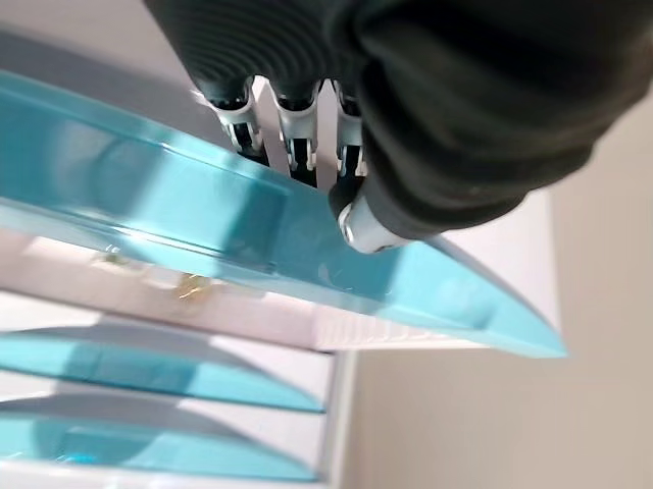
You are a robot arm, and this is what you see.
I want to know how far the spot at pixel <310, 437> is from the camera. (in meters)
Roughly 0.369 meters
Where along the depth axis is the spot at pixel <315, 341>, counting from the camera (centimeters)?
Roughly 41.5 centimeters
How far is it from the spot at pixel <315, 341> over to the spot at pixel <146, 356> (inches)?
Roughly 7.7 inches
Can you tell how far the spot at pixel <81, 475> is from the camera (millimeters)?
Roughly 284 millimeters
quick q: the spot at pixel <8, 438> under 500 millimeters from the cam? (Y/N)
Y
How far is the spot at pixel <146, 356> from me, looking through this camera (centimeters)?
Roughly 33.3 centimeters
